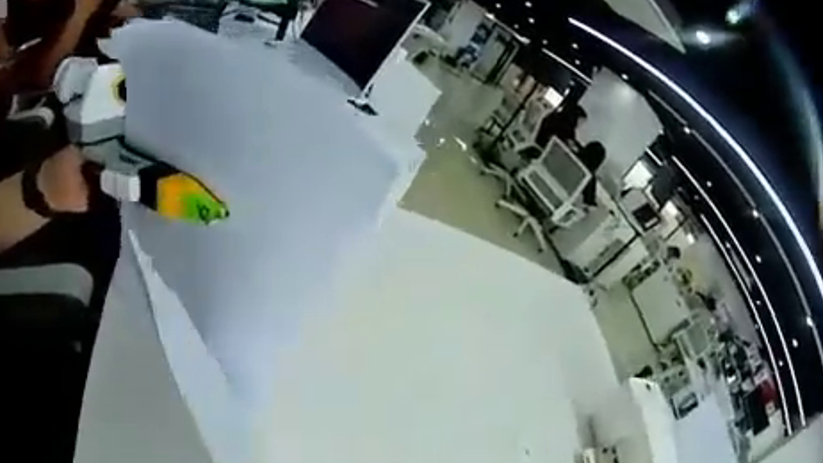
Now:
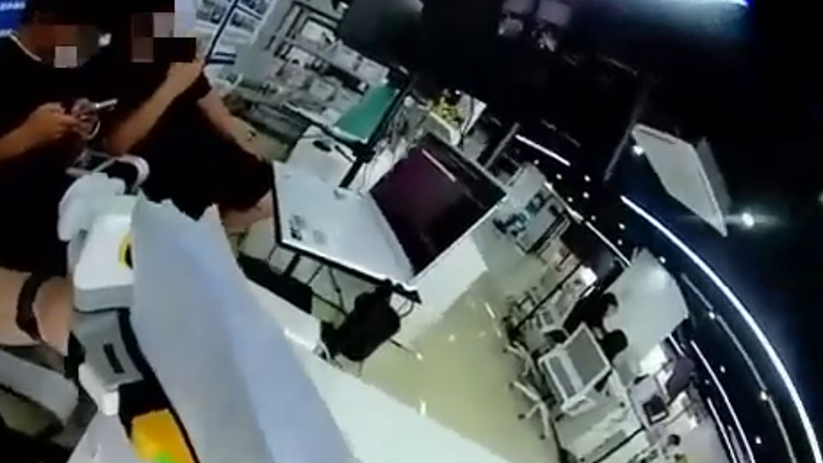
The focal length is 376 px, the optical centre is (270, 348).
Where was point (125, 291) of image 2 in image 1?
[120, 121]
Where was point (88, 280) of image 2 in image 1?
[93, 117]
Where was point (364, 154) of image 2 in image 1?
[287, 13]
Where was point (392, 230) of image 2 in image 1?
[331, 61]
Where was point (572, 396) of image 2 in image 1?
[560, 207]
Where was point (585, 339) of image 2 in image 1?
[560, 151]
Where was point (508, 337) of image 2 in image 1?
[483, 161]
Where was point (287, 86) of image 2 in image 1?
out of view
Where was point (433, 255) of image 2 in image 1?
[374, 67]
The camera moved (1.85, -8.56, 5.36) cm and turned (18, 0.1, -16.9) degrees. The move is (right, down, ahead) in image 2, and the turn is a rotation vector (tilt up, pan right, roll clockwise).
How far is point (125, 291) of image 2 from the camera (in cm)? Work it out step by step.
Same point in image 1: (120, 121)
Lens distortion: too large to triangulate
Depth ≈ 21.4 cm
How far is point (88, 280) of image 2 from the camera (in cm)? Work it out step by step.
Same point in image 1: (93, 117)
Lens distortion: too large to triangulate
Depth ≈ 20.0 cm
